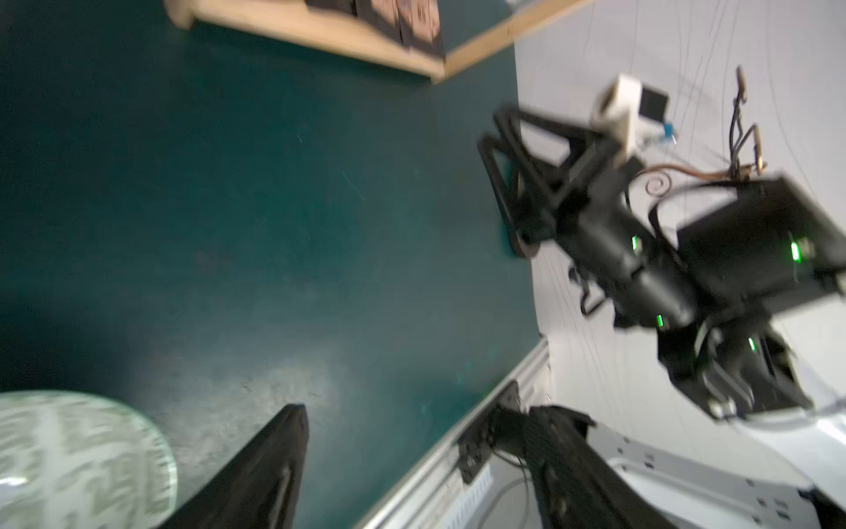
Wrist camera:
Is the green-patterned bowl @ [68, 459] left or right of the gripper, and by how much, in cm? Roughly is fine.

18 to the left

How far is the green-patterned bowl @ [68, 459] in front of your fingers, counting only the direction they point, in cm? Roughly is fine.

3

